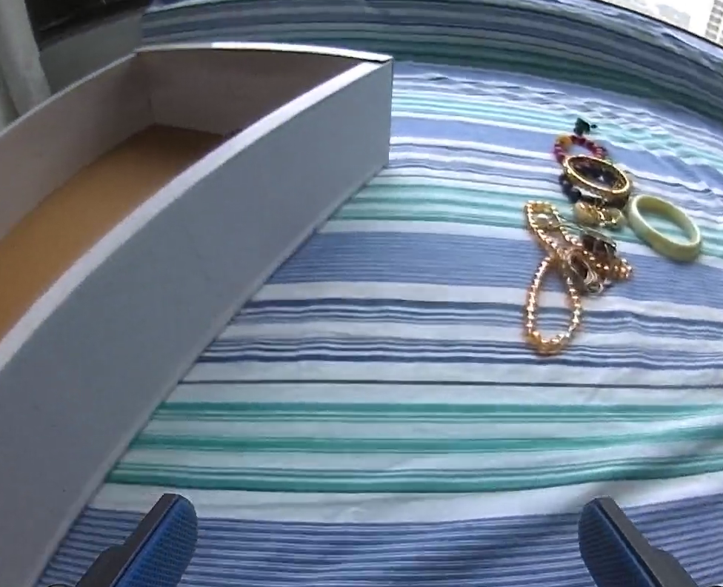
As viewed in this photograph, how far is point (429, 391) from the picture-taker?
0.770 feet

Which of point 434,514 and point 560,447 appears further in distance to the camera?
point 560,447

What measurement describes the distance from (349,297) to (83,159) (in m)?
0.361

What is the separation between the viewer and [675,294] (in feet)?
0.947

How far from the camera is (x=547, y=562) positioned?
0.169 metres

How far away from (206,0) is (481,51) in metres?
0.421

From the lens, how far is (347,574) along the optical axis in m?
0.168

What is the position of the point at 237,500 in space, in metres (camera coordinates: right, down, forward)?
(-0.060, 0.095, 0.193)

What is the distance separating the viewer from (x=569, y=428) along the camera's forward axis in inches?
8.57

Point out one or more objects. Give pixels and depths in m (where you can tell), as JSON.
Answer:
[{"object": "pale green bangle", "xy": [665, 228]}, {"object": "brown floor", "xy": [41, 265], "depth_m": 0.317}, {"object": "gold bangle", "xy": [597, 174]}, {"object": "gold bead chain", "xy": [552, 294]}]

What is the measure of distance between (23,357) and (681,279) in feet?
1.368

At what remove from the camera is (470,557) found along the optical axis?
0.562 ft

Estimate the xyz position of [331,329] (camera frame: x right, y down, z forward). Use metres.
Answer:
(-0.017, 0.021, 0.263)

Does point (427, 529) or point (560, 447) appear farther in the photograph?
point (560, 447)

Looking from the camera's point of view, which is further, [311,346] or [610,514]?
[311,346]

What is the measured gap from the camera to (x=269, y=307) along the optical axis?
0.906ft

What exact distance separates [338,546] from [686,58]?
83.8cm

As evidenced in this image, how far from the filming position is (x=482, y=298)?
0.921 ft
